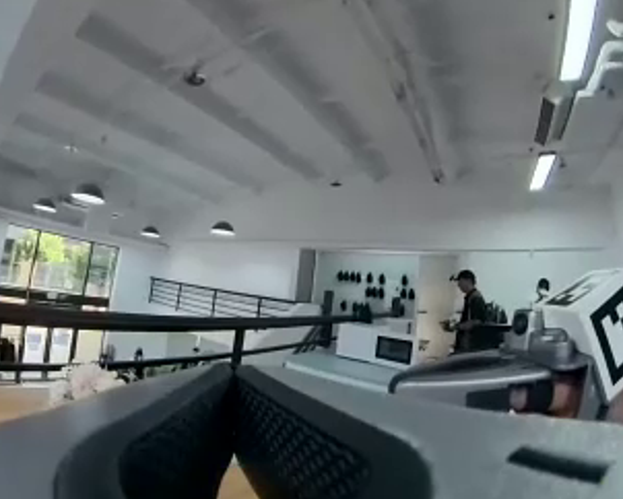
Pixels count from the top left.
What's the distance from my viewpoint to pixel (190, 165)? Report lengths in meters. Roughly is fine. 5.8 m.
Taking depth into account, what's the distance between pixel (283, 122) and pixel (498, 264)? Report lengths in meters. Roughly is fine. 4.4 m.
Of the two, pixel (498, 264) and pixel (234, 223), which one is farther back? Pixel (234, 223).
